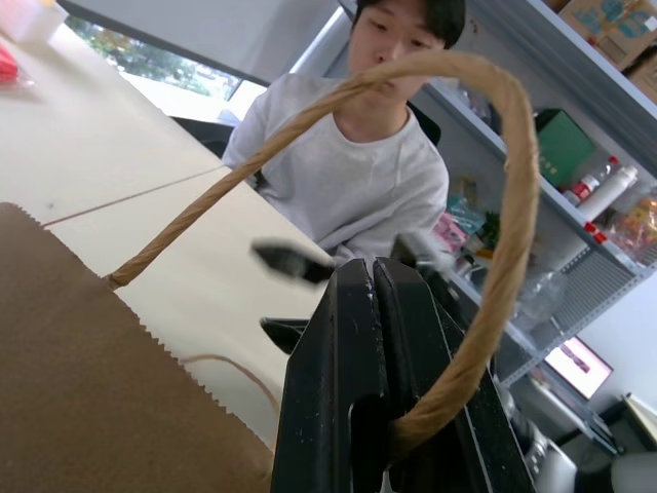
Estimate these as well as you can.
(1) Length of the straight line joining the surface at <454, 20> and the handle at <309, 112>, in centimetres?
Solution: approximately 61.3 centimetres
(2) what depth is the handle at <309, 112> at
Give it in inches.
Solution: approximately 4.6 inches
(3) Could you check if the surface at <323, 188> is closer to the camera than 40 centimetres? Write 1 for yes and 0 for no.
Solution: 0
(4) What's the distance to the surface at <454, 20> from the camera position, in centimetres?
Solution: approximately 60.9 centimetres
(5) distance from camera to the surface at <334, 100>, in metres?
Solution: approximately 0.110 metres
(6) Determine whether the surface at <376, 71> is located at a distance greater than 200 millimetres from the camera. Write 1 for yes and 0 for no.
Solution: 0
